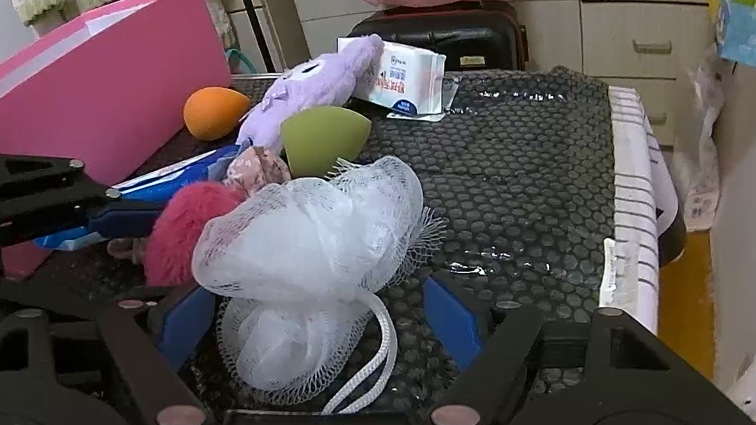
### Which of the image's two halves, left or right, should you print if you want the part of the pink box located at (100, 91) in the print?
left

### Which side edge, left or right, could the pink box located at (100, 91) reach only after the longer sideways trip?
right

